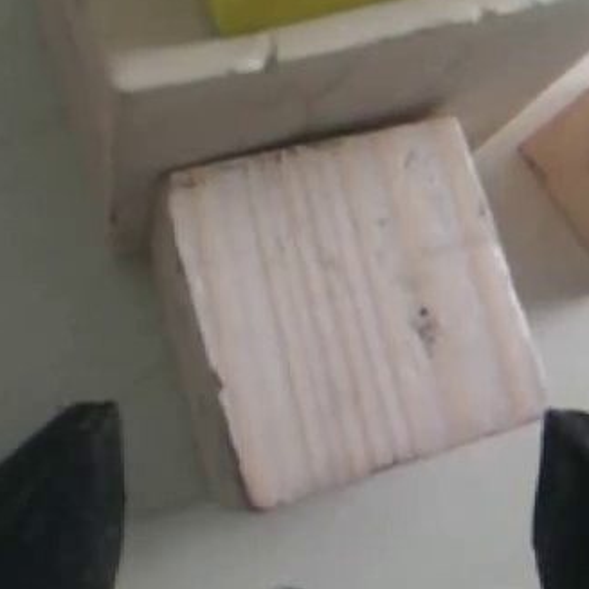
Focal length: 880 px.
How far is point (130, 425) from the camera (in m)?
0.166
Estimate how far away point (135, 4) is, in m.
0.101
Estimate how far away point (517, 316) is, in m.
0.137
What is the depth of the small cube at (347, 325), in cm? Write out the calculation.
Physical span ≈ 4.9 cm
Edge pixels: (299, 146), (385, 466)
Span in pixels = √((385 - 299)² + (466 - 146)²) = 331 px
Depth = focal length · physical span / span in pixels = 880 · 4.9 / 331 = 13.0 cm
